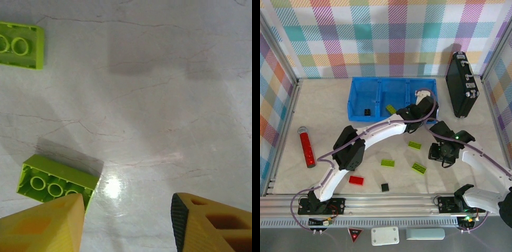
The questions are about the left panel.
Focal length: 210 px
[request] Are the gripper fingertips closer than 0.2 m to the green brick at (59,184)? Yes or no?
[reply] yes
